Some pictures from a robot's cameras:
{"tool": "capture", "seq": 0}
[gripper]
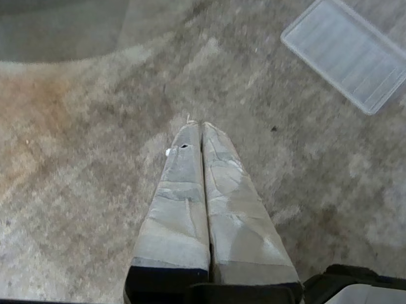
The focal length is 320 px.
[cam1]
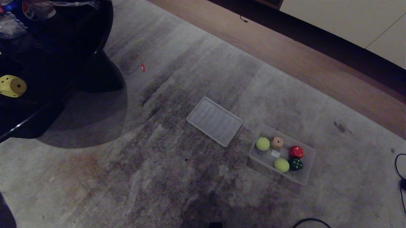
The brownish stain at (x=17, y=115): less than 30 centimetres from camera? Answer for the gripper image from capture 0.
Nope.
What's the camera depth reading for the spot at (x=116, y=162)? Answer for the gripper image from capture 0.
63 centimetres.
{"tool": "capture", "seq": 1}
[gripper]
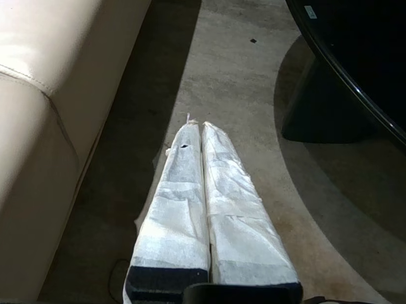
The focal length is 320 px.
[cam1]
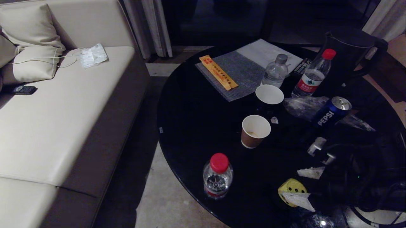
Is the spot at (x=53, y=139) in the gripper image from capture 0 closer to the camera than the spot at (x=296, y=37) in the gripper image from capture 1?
Yep.
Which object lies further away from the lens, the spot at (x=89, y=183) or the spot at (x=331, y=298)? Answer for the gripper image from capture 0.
The spot at (x=89, y=183).
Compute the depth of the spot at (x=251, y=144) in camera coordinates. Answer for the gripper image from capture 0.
68 centimetres.
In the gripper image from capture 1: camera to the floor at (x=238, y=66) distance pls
96 centimetres.
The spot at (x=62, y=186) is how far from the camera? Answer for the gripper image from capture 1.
44 centimetres.
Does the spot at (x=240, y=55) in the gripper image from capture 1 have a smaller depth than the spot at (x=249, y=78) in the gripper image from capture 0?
Nope.
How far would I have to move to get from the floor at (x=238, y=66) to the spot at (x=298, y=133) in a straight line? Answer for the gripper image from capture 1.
28 centimetres.
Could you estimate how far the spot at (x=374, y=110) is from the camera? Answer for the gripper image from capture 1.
37 centimetres.
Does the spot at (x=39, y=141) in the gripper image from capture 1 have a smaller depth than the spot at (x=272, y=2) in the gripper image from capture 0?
Yep.
